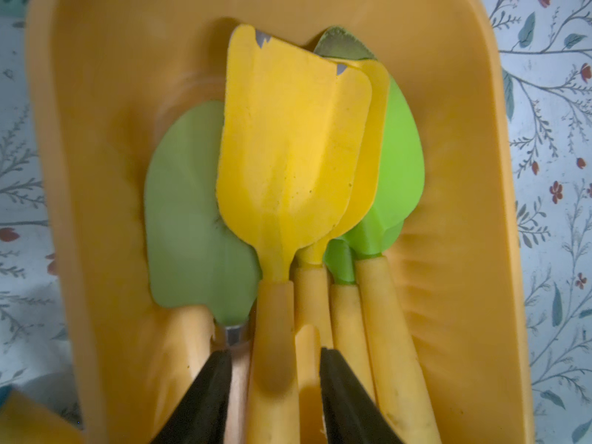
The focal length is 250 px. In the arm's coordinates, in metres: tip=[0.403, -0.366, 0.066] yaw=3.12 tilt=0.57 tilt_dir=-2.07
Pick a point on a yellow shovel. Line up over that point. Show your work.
Yellow shovel: at (293, 146)
Going straight down, the gripper lands at: (271, 361)
Gap right in the image ~ 0.013 m
Gap up in the image ~ 0.081 m
Image right, in the arm's axes = (cos(yaw), sin(yaw)) = (cos(3.12), sin(3.12)) = (-1.000, 0.022)
Image up, in the arm's axes = (-sin(yaw), cos(yaw)) = (-0.022, -1.000)
Move = gap right * image right + gap up * image up = 0.013 * (-1.000, 0.022) + 0.081 * (-0.022, -1.000) = (-0.015, -0.081) m
Goal = tip + move = (0.403, -0.366) + (-0.015, -0.081) = (0.388, -0.447) m
Distance to move = sqrt((-0.015)**2 + (-0.081)**2) = 0.082 m
Lined up already (within 0.02 m)? 0.082 >= 0.02, so no
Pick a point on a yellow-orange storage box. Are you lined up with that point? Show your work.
Yellow-orange storage box: at (71, 192)
Going straight down, the gripper lands at: (271, 361)
Gap right in the image ~ -0.058 m
Gap up in the image ~ 0.057 m
Image right, in the arm's axes = (cos(yaw), sin(yaw)) = (cos(3.12), sin(3.12)) = (-1.000, 0.022)
Image up, in the arm's axes = (-sin(yaw), cos(yaw)) = (-0.022, -1.000)
Move = gap right * image right + gap up * image up = -0.058 * (-1.000, 0.022) + 0.057 * (-0.022, -1.000) = (0.057, -0.058) m
Goal = tip + move = (0.403, -0.366) + (0.057, -0.058) = (0.460, -0.424) m
Distance to move = sqrt(0.057**2 + (-0.058)**2) = 0.081 m
Lined up (within 0.02 m)? 0.081 >= 0.02, so no
